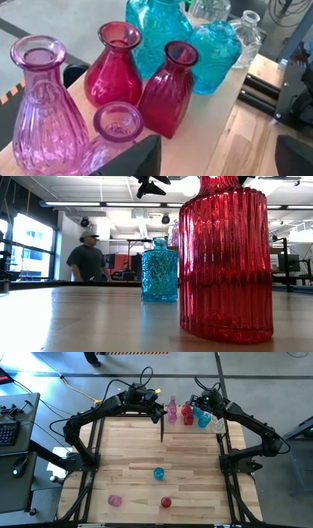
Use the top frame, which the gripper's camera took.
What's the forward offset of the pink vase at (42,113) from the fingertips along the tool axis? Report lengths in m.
The pink vase at (42,113): 0.116m.
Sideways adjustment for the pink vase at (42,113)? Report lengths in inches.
It comes to 5.3in left.
